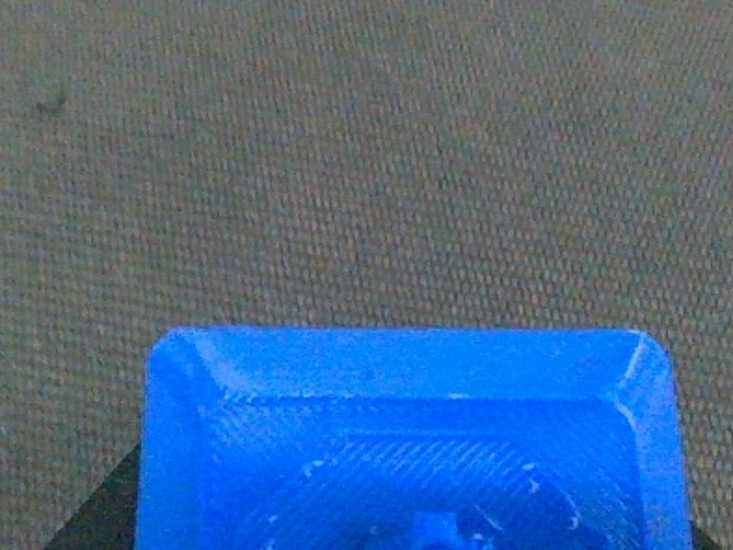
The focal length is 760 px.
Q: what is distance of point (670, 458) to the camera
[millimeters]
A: It's about 70mm away.
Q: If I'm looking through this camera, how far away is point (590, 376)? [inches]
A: The depth is 3in.
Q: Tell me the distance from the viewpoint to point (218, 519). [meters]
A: Roughly 0.06m from the viewpoint.
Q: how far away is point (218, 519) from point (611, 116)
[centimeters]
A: Roughly 14cm in a straight line.
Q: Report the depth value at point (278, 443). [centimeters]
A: I'd estimate 6cm.
